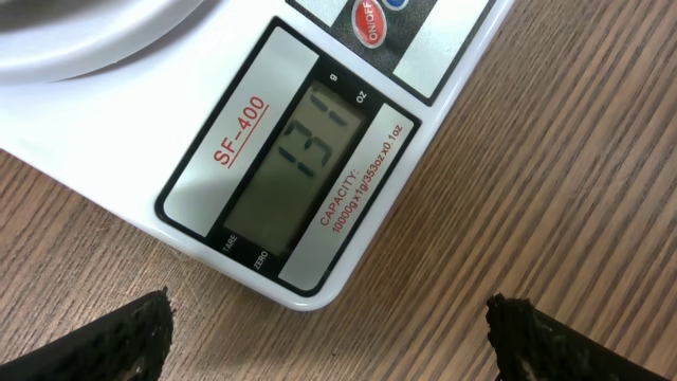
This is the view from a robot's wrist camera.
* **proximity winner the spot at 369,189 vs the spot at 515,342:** the spot at 515,342
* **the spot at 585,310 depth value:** 136 millimeters
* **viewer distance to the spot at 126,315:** 76 millimeters
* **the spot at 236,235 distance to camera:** 102 millimeters
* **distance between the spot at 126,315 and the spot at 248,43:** 77 millimeters
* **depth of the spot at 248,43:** 99 millimeters
